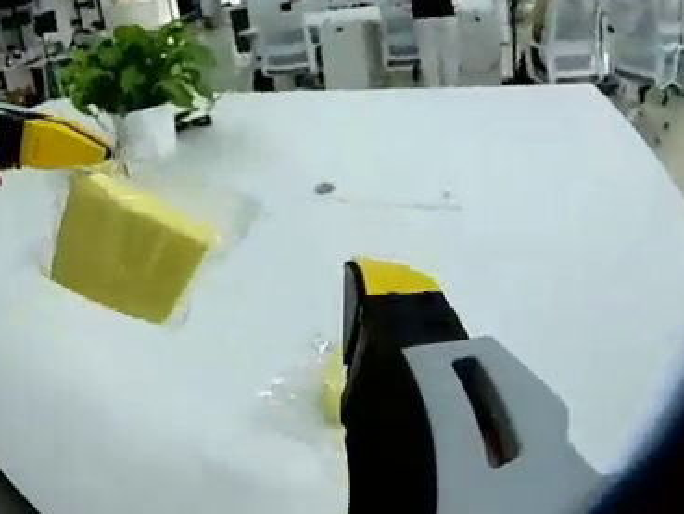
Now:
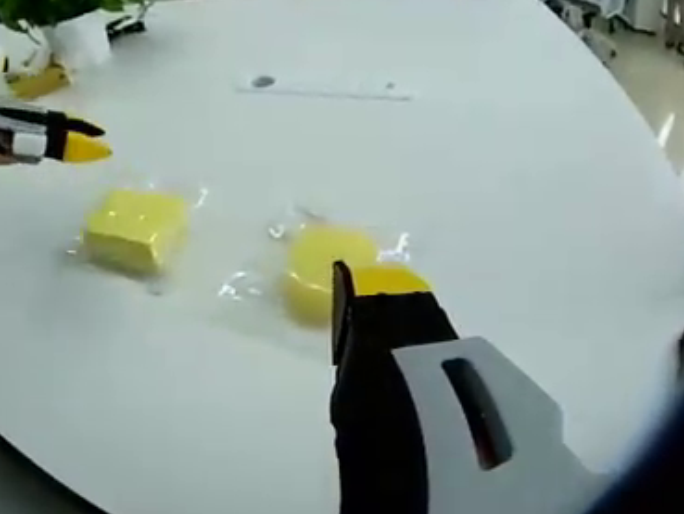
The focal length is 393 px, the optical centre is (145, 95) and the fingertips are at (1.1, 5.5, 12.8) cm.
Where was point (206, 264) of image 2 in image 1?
[250, 366]
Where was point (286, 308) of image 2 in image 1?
[320, 415]
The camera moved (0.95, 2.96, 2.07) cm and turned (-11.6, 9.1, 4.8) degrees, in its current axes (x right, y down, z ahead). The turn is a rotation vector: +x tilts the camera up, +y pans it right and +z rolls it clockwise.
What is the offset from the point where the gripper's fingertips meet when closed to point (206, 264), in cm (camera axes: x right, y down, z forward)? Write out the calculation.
Match in image 1: (250, 366)
Lens distortion: too large to triangulate
Estimated depth: about 34.1 cm
Right of the camera: about 5.7 cm
Down from the camera: about 15.8 cm
From the fingertips = (right, down, depth) - fingertips = (5.7, 15.8, 34.1) - (1.1, 5.5, 12.8) = (4.6, 10.3, 21.3) cm
Is that point where the fingertips would close? no
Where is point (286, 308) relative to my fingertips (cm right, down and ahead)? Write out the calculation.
Match in image 1: (320, 415)
Lens distortion: too large to triangulate
Estimated depth: about 27.1 cm
Right of the camera: about 11.5 cm
Down from the camera: about 17.4 cm
From the fingertips = (right, down, depth) - fingertips = (11.5, 17.4, 27.1) - (1.1, 5.5, 12.8) = (10.4, 11.9, 14.3) cm
Is that point where the fingertips would close? no
